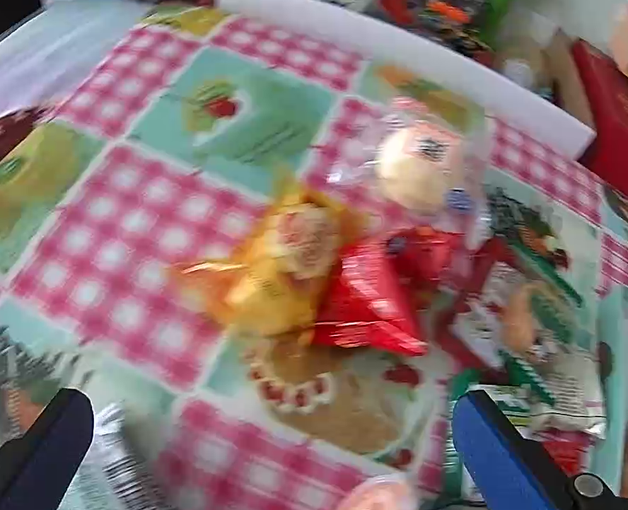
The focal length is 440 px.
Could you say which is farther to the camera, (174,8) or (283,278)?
(174,8)

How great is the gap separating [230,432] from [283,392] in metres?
0.033

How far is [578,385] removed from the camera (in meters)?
0.232

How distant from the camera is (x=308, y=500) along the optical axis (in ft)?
0.607

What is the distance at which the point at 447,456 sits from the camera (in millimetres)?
206

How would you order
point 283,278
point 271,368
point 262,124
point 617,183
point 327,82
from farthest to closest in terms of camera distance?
point 617,183 > point 327,82 > point 262,124 > point 271,368 > point 283,278

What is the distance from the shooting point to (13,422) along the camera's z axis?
16.9cm

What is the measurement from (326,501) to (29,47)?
436 millimetres

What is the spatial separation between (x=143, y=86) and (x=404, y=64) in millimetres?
240

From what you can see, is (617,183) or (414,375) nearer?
(414,375)

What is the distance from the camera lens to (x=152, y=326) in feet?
0.698

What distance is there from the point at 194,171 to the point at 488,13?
1.723ft

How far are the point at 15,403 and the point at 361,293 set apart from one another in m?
0.184

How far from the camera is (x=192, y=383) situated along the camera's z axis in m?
0.203

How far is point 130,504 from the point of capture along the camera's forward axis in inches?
5.72

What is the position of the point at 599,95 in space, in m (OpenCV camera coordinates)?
(0.364, -0.201, 0.434)

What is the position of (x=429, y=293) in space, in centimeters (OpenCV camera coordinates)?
(6.0, 2.0, 22.1)

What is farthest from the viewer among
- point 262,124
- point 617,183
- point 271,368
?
point 617,183

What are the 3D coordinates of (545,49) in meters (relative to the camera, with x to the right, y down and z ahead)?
(0.375, -0.324, 0.565)

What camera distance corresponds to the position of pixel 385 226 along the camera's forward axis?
28.1 cm

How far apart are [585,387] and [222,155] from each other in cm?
28.5

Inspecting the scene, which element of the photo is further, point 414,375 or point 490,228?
point 490,228

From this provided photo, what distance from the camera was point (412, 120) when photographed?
0.262m
